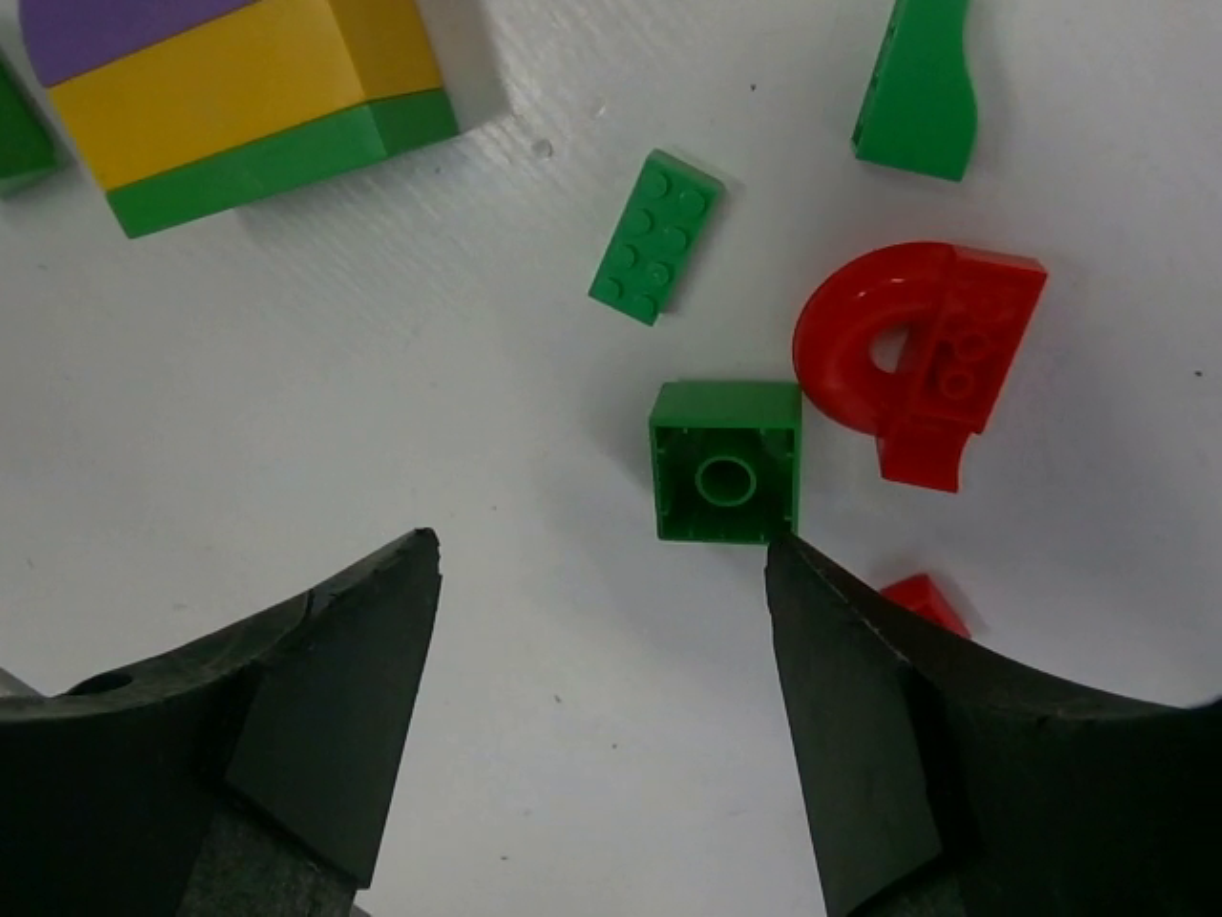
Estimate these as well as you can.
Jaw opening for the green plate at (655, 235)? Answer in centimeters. 1.6
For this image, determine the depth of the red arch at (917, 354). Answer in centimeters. 14.7
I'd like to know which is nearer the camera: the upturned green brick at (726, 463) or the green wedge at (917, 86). green wedge
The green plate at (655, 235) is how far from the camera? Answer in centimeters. 15.4
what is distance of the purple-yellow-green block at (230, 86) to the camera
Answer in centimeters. 13.0
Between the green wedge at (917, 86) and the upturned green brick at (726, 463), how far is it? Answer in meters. 0.081
